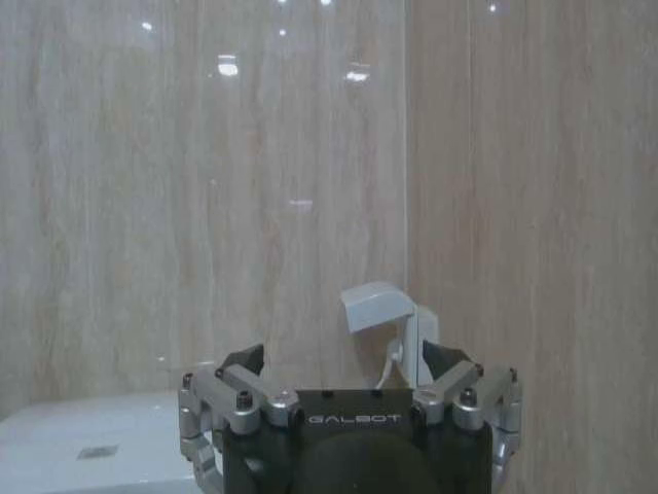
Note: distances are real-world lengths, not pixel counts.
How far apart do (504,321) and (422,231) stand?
0.241 meters

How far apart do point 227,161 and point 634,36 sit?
0.565 m

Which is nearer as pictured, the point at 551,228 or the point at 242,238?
the point at 551,228

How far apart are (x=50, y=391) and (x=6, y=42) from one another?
468 mm

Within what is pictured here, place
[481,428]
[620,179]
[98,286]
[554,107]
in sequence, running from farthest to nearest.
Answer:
[98,286]
[554,107]
[620,179]
[481,428]

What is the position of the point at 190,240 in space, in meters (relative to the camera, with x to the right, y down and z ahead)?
(-0.269, -0.018, 0.620)

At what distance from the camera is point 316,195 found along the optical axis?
0.621 meters

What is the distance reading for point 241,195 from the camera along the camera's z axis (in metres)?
0.616

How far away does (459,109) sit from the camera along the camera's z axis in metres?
0.426

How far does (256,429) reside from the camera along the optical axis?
0.385 ft

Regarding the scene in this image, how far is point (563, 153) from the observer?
0.256m

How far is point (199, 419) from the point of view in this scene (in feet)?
0.467

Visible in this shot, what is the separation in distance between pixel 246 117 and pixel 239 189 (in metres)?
0.103

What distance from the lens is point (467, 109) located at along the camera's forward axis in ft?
1.329

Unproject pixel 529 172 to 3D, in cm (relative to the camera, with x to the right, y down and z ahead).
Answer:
(17.4, -5.4, 29.5)

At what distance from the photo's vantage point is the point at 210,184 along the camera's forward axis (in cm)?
61.9

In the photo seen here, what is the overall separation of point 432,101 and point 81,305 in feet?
2.190

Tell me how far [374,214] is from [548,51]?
374mm

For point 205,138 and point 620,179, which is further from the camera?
point 205,138

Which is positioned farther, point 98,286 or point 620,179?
point 98,286

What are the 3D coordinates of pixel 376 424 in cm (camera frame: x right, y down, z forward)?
(1.5, 4.5, 11.7)

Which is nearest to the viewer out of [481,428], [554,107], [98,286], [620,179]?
[481,428]

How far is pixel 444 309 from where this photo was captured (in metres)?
0.476
